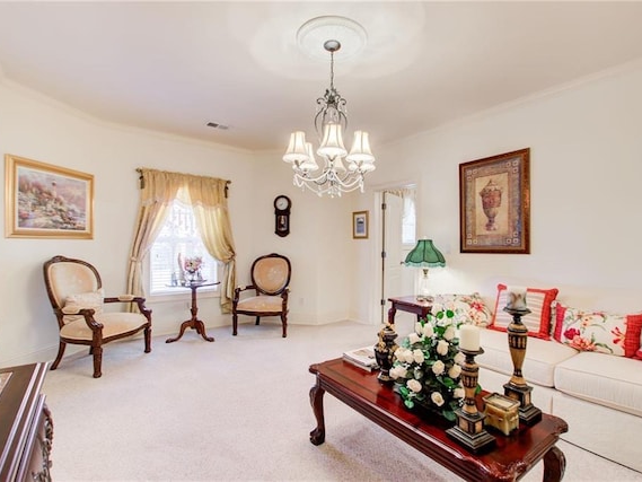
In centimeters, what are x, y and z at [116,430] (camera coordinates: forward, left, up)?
(223, 135, -126)

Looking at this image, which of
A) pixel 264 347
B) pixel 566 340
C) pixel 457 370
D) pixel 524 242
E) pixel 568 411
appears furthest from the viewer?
pixel 264 347

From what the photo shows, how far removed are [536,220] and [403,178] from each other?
1.73 meters

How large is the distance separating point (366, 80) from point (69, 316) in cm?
363

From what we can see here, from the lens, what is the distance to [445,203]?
400 cm

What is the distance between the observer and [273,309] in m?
4.42

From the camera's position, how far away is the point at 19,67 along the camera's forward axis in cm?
282

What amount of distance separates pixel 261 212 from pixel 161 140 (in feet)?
5.49

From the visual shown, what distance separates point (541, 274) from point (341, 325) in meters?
2.72

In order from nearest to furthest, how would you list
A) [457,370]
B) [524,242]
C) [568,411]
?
[457,370] < [568,411] < [524,242]

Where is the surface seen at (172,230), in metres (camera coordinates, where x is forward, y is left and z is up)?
(4.64, 2.05, 0.14)

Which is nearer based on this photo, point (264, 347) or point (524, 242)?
point (524, 242)

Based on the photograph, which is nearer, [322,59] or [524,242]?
[322,59]

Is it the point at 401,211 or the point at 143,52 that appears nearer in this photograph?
the point at 143,52

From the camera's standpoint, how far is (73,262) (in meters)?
3.62

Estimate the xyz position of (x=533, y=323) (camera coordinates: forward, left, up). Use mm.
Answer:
(2733, -1764, -685)

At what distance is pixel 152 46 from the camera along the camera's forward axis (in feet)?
8.05

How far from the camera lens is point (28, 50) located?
8.39ft

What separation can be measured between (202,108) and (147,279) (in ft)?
7.52

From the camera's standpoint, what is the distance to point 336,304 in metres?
5.27

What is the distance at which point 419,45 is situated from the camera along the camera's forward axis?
239 centimetres

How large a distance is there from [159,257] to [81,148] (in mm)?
1551

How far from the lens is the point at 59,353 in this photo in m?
3.25
